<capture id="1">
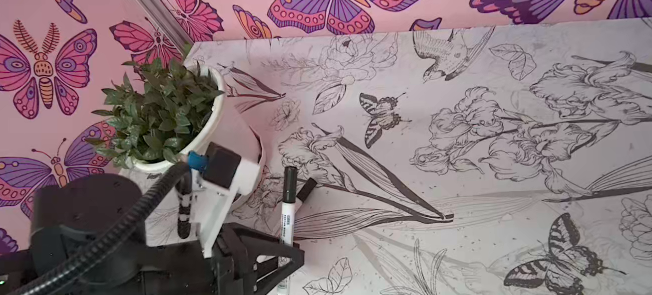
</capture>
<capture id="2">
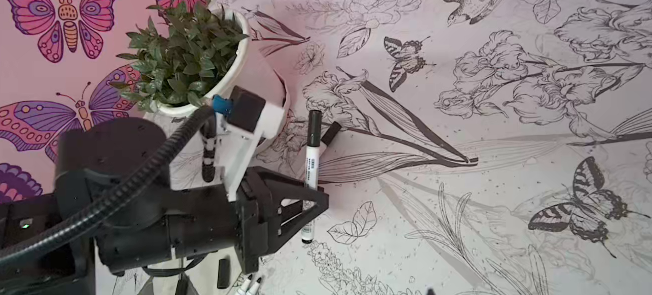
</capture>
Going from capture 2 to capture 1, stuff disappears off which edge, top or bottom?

Bottom

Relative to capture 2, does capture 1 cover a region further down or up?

Up

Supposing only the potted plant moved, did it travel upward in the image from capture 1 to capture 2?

Yes

